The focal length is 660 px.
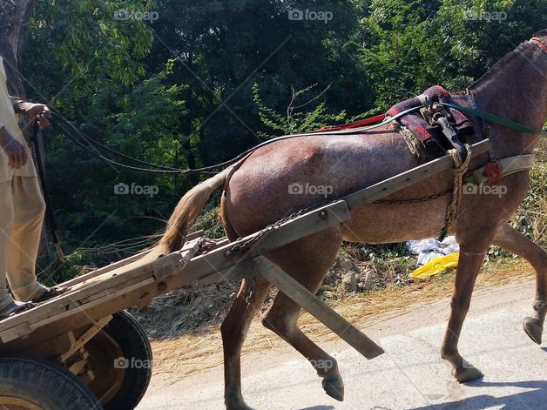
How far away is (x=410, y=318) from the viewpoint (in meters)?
6.07

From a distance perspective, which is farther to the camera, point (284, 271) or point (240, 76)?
point (240, 76)

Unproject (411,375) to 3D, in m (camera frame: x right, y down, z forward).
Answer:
(0.99, 1.22, 4.60)

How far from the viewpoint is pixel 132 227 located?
10091 mm

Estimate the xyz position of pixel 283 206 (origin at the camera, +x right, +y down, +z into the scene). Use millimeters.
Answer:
(63, 12, 4076)

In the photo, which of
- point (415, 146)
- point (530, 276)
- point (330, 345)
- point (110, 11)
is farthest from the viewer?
point (110, 11)

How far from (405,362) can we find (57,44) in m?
7.18

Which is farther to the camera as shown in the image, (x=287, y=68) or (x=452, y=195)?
(x=287, y=68)

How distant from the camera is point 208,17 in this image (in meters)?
13.8

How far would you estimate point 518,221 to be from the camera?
27.4 feet

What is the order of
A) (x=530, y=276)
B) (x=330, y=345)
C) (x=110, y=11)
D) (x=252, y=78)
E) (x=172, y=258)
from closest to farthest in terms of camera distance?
(x=172, y=258)
(x=330, y=345)
(x=530, y=276)
(x=110, y=11)
(x=252, y=78)

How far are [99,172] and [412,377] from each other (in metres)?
6.89

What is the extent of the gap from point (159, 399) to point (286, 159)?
229 centimetres

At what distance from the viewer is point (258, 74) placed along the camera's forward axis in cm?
1381

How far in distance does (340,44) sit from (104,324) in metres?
12.1

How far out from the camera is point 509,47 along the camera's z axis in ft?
52.0

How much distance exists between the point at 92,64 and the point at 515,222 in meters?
6.67

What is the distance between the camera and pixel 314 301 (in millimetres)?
3754

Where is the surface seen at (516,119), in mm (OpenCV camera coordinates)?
(1682, -590, 4543)

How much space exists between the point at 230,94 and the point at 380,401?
1025 centimetres

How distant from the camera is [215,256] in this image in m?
3.71

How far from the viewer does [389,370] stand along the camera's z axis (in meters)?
4.75

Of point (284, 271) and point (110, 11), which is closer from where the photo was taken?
point (284, 271)
